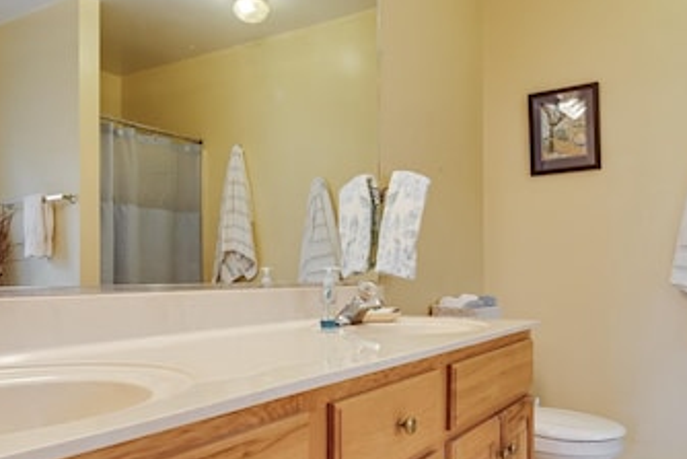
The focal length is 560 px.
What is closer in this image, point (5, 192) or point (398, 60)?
point (5, 192)

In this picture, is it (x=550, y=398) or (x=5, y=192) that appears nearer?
(x=5, y=192)

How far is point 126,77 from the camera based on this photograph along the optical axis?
1248 millimetres

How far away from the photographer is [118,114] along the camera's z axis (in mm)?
1223

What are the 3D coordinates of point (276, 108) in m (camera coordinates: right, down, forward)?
(-0.19, -0.34, 1.64)

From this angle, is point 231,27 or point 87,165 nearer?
point 87,165

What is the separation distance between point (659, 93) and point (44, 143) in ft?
8.23

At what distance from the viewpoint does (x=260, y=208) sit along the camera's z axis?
157cm

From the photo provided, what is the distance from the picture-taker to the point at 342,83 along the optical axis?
187 cm

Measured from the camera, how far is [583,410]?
2.59 meters

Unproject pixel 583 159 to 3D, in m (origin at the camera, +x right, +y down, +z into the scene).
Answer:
(1.13, -0.32, 2.71)

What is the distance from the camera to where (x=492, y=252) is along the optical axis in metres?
2.91

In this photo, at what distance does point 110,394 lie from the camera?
30.7 inches

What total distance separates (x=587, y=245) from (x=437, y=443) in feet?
6.12

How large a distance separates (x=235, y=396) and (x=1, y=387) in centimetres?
37

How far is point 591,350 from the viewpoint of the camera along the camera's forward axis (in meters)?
2.62

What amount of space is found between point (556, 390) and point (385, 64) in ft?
5.69

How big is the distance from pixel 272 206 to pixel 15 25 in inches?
29.3

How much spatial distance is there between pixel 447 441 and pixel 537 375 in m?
1.77

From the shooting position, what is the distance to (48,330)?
995 mm

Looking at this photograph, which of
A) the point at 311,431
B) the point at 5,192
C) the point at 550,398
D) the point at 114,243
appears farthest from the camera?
the point at 550,398

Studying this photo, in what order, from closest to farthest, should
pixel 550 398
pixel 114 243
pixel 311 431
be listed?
pixel 311 431 → pixel 114 243 → pixel 550 398

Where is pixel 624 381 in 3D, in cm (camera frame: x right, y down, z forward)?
(129, 71, 253)
